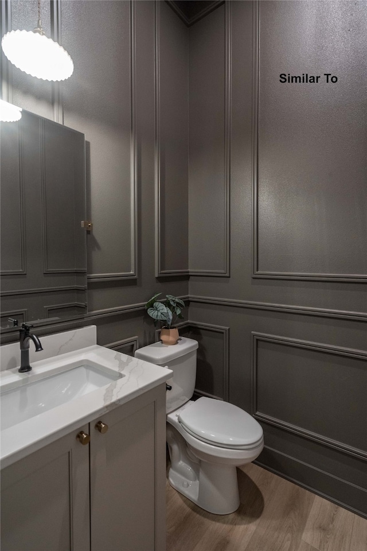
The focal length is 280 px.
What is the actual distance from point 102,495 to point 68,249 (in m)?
0.95

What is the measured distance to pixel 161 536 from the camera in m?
1.08

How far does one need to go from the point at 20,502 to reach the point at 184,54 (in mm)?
2497

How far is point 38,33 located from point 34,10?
0.97 feet

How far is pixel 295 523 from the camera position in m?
1.36

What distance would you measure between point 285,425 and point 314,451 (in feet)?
0.60

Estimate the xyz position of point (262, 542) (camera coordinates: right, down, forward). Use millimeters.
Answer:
(362, 1215, 1272)

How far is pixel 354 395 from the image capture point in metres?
1.43

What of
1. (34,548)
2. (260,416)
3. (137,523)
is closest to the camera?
(34,548)

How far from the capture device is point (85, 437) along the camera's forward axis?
2.54 ft

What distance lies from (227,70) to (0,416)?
2.18 metres

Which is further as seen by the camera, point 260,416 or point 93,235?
point 260,416

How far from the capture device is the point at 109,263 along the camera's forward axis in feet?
4.89

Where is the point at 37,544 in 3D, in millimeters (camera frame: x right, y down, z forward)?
(-369, 681, 708)

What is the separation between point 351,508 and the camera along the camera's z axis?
1439 millimetres

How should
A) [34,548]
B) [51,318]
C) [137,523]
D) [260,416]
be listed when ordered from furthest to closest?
[260,416] > [51,318] > [137,523] > [34,548]

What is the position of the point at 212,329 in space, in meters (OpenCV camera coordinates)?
(0.20, 0.38, 1.95)

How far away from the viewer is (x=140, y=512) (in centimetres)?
98

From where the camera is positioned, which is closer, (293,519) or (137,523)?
(137,523)

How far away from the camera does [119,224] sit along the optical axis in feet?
5.03

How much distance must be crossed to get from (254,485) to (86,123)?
7.01 ft

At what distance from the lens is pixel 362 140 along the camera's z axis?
1.36m

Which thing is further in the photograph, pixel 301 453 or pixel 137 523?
pixel 301 453
